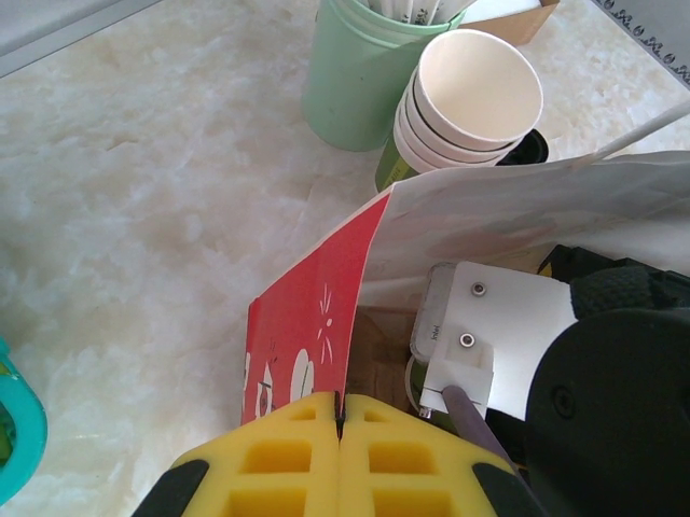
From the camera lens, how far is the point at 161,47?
0.42 meters

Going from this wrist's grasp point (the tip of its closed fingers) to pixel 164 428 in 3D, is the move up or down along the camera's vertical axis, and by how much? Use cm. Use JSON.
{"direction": "down", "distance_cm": 9.3}

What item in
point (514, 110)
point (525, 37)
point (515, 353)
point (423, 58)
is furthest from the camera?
point (525, 37)

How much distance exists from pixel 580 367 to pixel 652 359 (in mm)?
15

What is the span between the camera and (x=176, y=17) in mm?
433

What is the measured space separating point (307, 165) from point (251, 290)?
134mm

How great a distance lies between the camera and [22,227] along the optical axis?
1.132 ft

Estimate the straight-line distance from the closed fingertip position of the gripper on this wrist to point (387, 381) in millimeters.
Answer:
248

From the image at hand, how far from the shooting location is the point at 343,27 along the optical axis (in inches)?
11.84

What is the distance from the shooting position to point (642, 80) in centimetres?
53.6

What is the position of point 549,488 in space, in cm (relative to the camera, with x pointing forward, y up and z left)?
(8.5, -4.6, -4.3)

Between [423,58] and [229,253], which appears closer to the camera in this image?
[423,58]

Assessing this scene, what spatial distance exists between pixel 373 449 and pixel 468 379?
0.09 metres

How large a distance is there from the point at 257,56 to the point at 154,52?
100mm

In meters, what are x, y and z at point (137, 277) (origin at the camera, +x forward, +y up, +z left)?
(0.351, -0.013, 0.167)

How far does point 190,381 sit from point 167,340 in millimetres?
38

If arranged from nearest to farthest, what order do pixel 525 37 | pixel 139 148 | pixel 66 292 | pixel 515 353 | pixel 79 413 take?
pixel 515 353 < pixel 79 413 < pixel 66 292 < pixel 139 148 < pixel 525 37

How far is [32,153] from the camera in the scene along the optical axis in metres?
0.36

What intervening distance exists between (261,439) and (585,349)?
5.9cm

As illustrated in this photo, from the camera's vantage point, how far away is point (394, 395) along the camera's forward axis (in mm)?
329

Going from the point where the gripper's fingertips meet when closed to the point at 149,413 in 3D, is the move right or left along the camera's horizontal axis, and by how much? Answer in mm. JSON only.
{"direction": "left", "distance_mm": 146}

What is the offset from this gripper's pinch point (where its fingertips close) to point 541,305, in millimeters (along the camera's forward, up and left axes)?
(61, 18, -74)

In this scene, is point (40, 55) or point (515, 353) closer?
point (515, 353)

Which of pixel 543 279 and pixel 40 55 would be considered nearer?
pixel 543 279

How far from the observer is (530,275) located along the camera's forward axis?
159 millimetres

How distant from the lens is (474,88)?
0.32 meters

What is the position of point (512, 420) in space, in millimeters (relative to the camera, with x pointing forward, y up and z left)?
(149, -56, -62)
